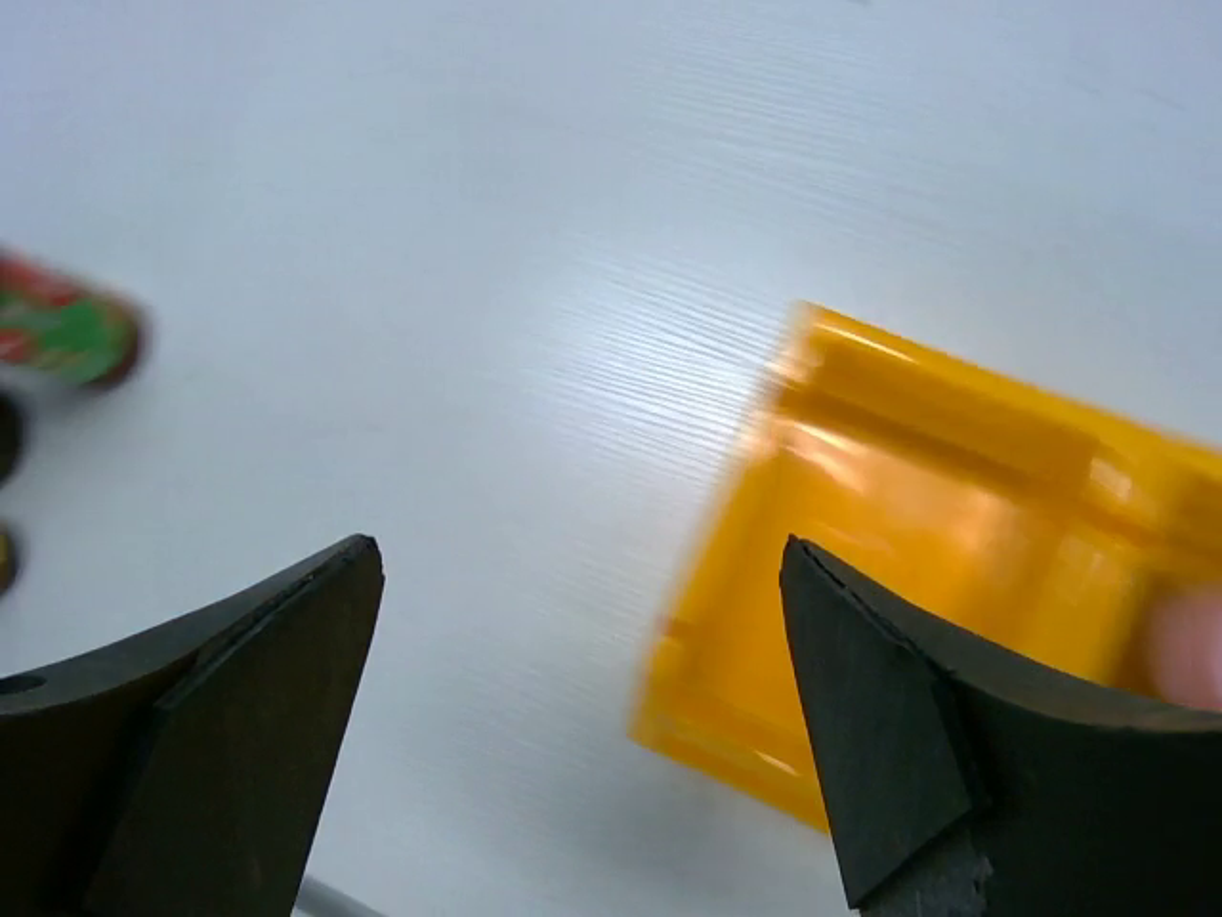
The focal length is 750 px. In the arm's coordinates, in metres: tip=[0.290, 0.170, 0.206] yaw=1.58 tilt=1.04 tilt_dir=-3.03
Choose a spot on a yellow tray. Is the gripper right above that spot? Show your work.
Yellow tray: pixel (1020, 511)
Where the gripper would land: (672, 567)
Offset right in the image ≈ 0.146 m
Offset up in the image ≈ 0.024 m
Image right, in the arm's axes = (cos(yaw), sin(yaw)) = (cos(1.58), sin(1.58)) = (-0.009, 1.000)
Image up, in the arm's axes = (-sin(yaw), cos(yaw)) = (-1.000, -0.009)
Move = offset right × image right + offset up × image up = 0.146 × (-0.009, 1.000) + 0.024 × (-1.000, -0.009) = (-0.025, 0.146) m
New position = tip + move = (0.290, 0.170) + (-0.025, 0.146) = (0.265, 0.316) m
Distance to move = √((-0.025)² + 0.146²) = 0.148 m
Lined up (within 0.02 m)? 0.148 ≥ 0.02, so no
